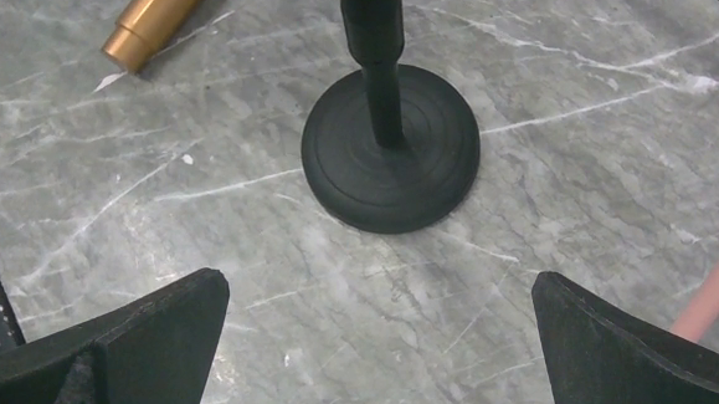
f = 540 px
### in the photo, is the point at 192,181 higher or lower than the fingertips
In the photo, the point at 192,181 appears higher than the fingertips.

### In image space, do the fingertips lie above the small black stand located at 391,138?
No.

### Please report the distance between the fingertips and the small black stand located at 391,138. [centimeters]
Around 17.3 cm, I'd say.

